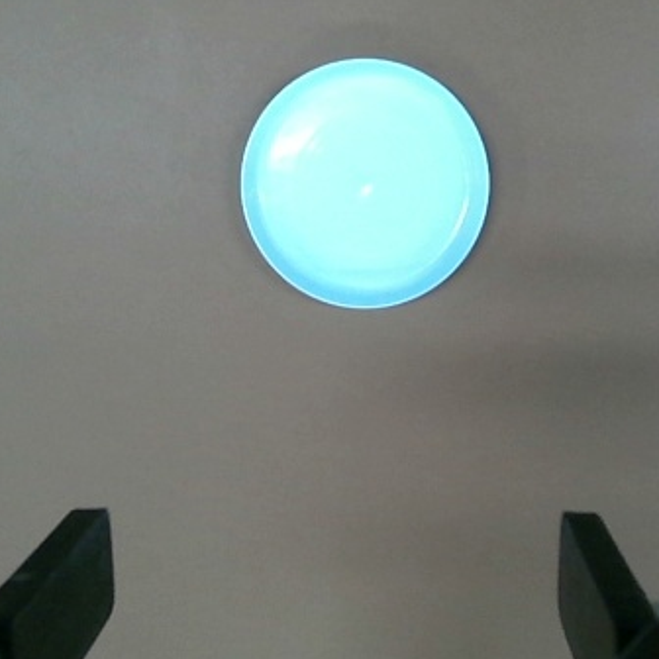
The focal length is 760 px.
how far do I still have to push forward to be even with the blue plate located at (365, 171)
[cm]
42.3 cm.
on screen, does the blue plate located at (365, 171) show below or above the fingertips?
Above.
